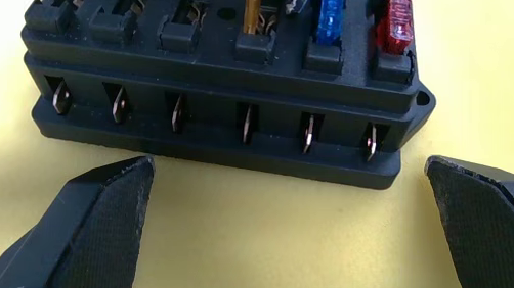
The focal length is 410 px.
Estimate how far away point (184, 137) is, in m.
0.103
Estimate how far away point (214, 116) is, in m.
0.101
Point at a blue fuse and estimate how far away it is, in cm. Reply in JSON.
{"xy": [331, 13], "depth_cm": 9.0}
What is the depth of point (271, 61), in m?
0.090
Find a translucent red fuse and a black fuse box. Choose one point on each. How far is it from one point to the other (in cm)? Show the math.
Translucent red fuse: at (394, 29), depth ≈ 8.8 cm
Black fuse box: at (140, 67), depth ≈ 9.3 cm
Offset across the image ≈ 5.8 cm
Depth offset = 9.3 - 8.8 = 0.5 cm
Total distance = √(offset across the image² + depth offset²) = √(5.8² + 0.5²) = 5.8 cm
